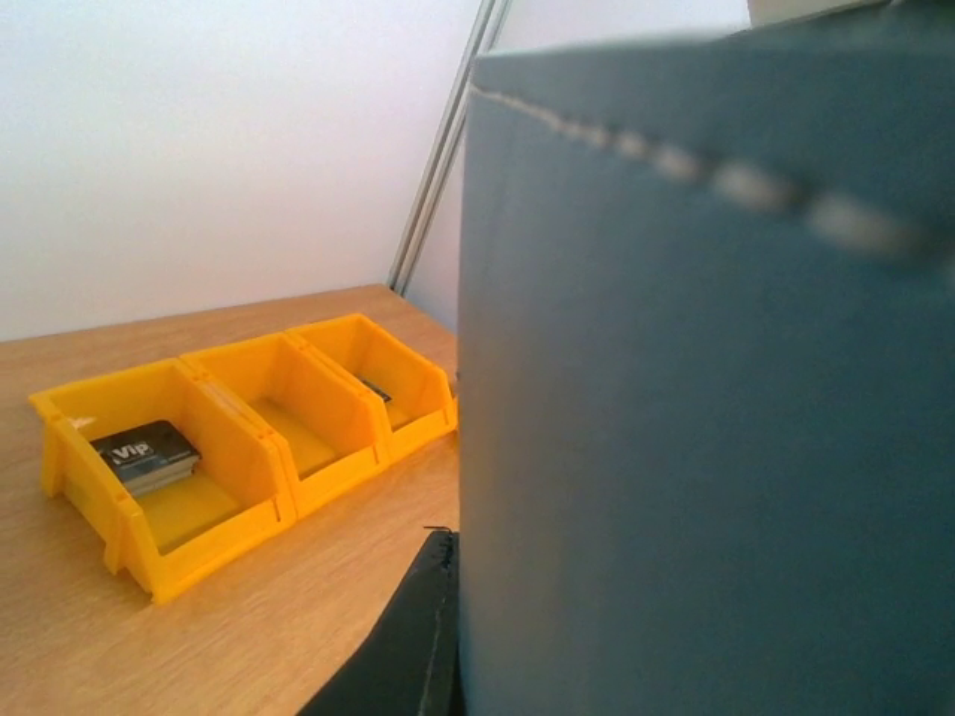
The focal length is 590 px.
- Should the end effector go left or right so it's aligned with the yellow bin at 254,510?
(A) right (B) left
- (B)
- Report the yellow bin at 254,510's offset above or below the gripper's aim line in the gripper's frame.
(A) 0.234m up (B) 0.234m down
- (B)
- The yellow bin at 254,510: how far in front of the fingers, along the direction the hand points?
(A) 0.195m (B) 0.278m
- (B)
